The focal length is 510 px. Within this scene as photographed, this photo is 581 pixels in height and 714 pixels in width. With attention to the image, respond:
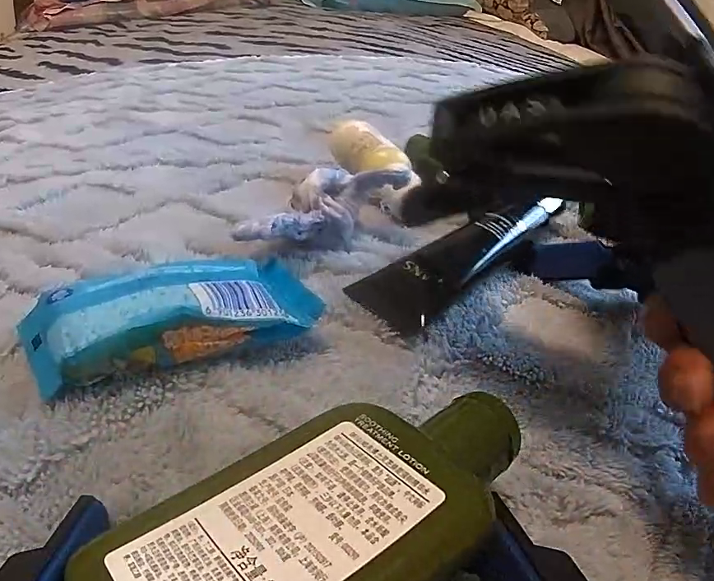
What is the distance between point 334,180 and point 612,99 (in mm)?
136

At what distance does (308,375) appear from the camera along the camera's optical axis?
0.156m

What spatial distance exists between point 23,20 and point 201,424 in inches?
56.26

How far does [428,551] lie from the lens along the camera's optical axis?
0.078 meters

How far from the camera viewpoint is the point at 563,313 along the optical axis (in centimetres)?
20.3

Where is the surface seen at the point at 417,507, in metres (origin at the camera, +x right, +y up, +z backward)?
(0.012, -0.038, -0.084)

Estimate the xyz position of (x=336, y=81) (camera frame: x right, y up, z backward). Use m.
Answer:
(-0.015, 0.207, -0.473)

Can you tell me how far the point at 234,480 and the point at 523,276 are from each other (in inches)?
6.78

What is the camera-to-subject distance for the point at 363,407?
10.3cm

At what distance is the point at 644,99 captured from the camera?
3.93 inches

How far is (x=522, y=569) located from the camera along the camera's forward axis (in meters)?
0.080

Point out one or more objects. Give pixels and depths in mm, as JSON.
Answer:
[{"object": "flat olive-green lotion bottle", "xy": [282, 560], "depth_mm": 75}, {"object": "blue snack packet", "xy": [164, 329], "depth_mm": 138}]

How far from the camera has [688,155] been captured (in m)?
0.097

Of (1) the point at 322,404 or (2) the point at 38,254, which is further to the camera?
(2) the point at 38,254

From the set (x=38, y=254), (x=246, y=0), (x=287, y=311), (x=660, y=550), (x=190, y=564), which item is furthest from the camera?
(x=246, y=0)

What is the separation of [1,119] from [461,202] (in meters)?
0.409

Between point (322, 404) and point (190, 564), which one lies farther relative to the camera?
point (322, 404)

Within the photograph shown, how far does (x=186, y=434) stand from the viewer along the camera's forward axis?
0.129m
